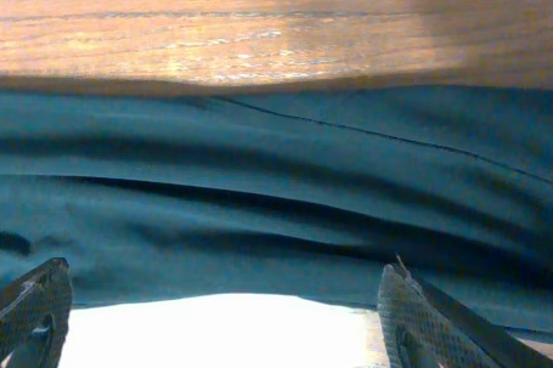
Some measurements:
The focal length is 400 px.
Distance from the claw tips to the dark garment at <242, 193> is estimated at 10 centimeters.
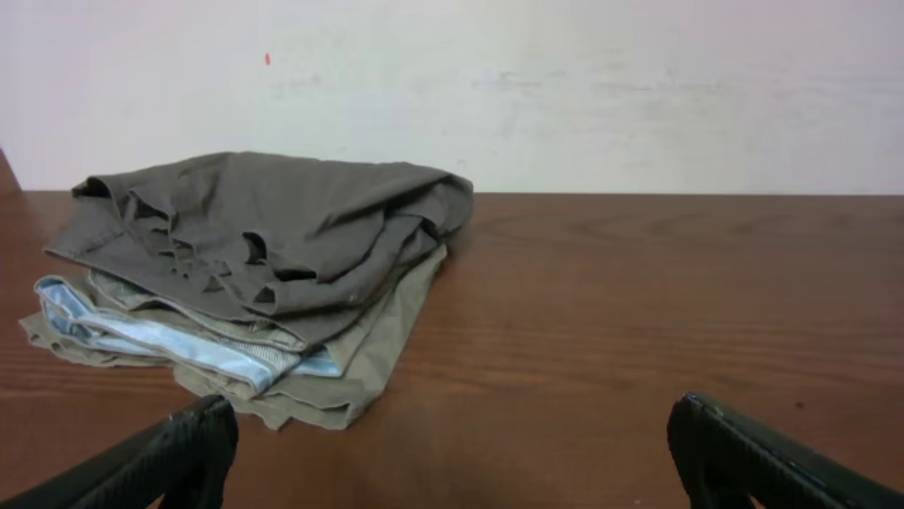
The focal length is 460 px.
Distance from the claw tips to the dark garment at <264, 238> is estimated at 24 centimeters.
